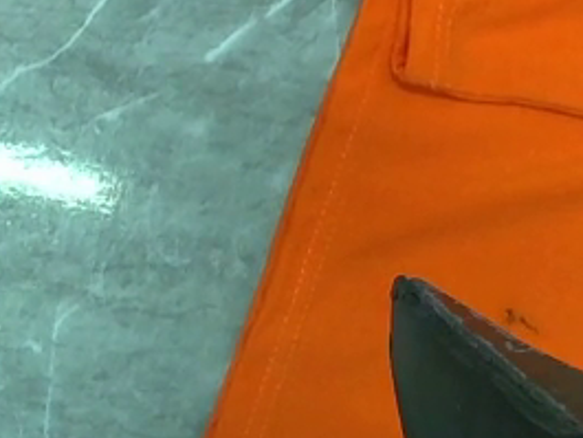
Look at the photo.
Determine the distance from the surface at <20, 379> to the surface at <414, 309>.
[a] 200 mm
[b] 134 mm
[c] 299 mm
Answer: a
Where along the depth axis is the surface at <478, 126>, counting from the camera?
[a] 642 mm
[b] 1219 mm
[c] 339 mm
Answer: c
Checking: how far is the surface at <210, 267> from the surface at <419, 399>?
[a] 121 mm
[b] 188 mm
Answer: b
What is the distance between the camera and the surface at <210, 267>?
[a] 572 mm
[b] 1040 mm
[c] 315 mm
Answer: c
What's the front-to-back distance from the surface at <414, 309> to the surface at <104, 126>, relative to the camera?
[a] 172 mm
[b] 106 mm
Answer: a
